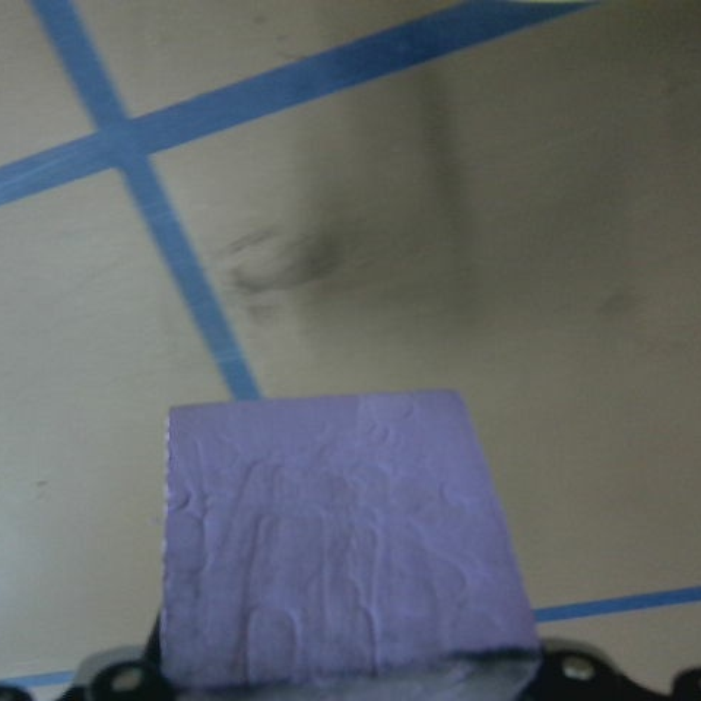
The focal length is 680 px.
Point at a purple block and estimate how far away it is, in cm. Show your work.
Pixel: (339, 541)
Edges: (165, 549), (504, 525)
Size in pixels = sqrt((504 - 165)**2 + (549 - 525)**2) = 340 px
Physical size ~ 5.8 cm
Distance from the camera = focal length * physical size / size in pixels = 680 * 5.8 / 340 = 11.6 cm
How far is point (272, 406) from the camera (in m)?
0.13
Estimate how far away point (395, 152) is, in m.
0.18
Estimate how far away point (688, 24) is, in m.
0.15
